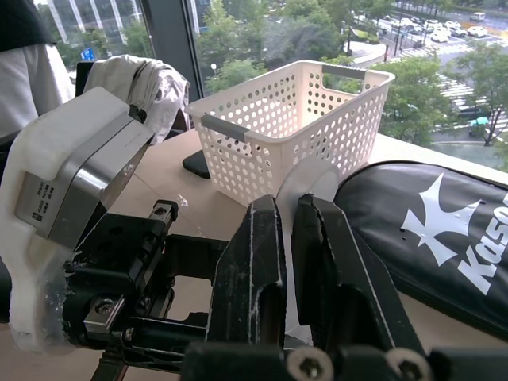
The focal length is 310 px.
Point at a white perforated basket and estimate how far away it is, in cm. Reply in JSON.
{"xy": [275, 119], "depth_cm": 48.4}
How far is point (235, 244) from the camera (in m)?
0.069
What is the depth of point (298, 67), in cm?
49.0
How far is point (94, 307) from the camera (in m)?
0.118
